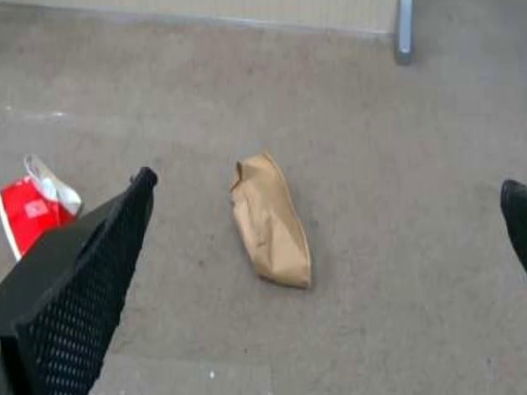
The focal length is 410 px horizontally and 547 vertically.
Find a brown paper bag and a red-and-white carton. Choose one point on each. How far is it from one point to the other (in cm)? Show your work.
Brown paper bag: at (272, 223), depth ≈ 55.4 cm
Red-and-white carton: at (33, 210), depth ≈ 58.9 cm
Offset across the image ≈ 34.6 cm
Depth offset = 58.9 − 55.4 = 3.5 cm
Total distance = √(offset across the image² + depth offset²) = √(34.6² + 3.5²) = 34.8 cm
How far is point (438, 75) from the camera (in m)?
0.98
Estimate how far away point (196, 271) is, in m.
0.57
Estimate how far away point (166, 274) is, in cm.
56.2
